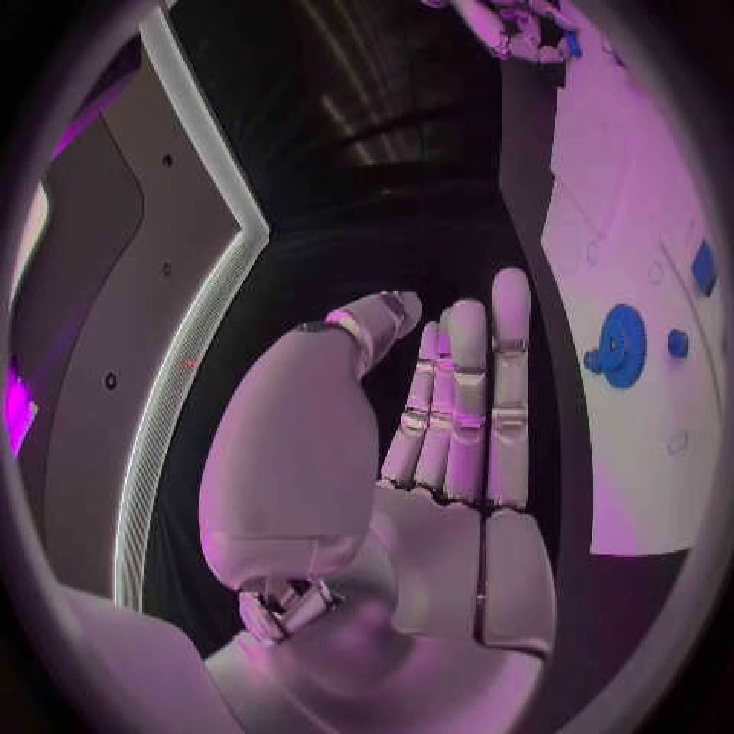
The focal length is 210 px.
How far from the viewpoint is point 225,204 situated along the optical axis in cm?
134.8

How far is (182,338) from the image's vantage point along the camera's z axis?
1.03 m

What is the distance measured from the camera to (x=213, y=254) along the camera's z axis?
1257 millimetres
